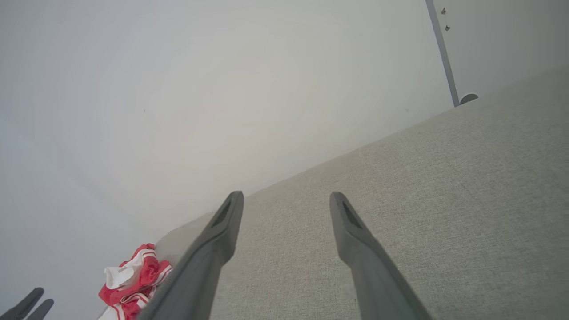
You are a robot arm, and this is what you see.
From the camera's point of view, which is nearer: point x=37, y=239 or point x=228, y=279?
Point x=228, y=279
From the camera's point of view, which is nearer: point x=285, y=153 or point x=373, y=41?
Point x=373, y=41
From the camera's point of view, which is nearer: point x=168, y=116 or point x=86, y=165?
Point x=168, y=116
Is the separation between point x=283, y=310 and the camera under 60 cm? Return a boolean.
True
Could you tell me how far apart point x=373, y=41 and point x=168, y=116 really are?
59.6 cm
How far apart, point to point, are point x=86, y=165 and point x=228, y=279?
85.8 cm
I need the actual distance from point x=285, y=153 to point x=37, y=239, not the on-screen one.
95.4 cm
